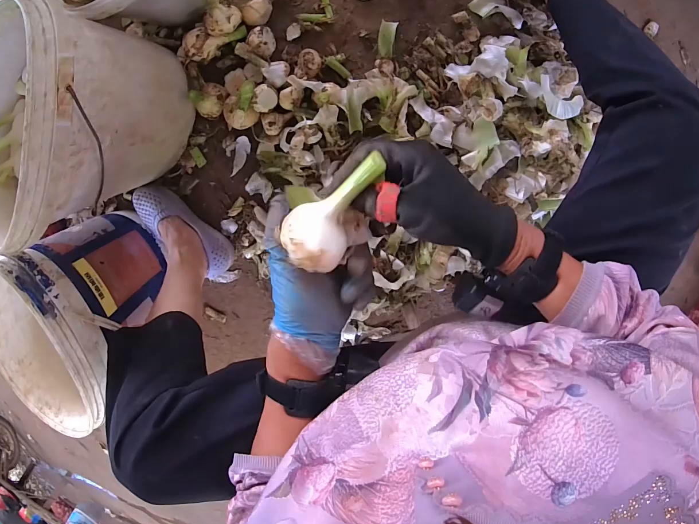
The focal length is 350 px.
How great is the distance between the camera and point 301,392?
0.286m

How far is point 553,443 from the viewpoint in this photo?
0.486 ft

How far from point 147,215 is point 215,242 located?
5.87 inches

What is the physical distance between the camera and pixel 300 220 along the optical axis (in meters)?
0.250

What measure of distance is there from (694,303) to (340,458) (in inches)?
39.50

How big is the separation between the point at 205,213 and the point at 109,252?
19.7cm

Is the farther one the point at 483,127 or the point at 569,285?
the point at 483,127

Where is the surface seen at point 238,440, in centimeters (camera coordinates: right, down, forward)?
(-11.2, 17.4, 30.1)

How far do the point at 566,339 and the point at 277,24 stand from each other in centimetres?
58.5

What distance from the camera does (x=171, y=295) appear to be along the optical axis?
469 mm

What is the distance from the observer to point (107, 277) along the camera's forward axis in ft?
1.446

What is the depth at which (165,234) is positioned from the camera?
21.30 inches

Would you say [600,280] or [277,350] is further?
[277,350]

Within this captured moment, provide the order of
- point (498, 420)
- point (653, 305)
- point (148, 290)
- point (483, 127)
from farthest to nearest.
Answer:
point (148, 290)
point (483, 127)
point (653, 305)
point (498, 420)

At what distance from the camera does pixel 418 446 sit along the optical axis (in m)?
0.207

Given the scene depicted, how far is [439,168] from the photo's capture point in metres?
0.229

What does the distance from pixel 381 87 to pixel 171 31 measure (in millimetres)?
400

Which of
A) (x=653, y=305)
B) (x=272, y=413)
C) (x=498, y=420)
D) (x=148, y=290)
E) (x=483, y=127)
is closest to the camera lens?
(x=498, y=420)

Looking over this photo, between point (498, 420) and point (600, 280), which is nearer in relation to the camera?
point (498, 420)

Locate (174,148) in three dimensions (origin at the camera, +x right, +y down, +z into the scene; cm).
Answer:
(-29.8, -18.7, 51.8)

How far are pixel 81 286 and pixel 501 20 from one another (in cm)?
76.4

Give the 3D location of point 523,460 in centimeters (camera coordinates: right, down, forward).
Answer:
(9.5, 11.3, 15.7)

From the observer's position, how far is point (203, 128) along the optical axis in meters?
0.541
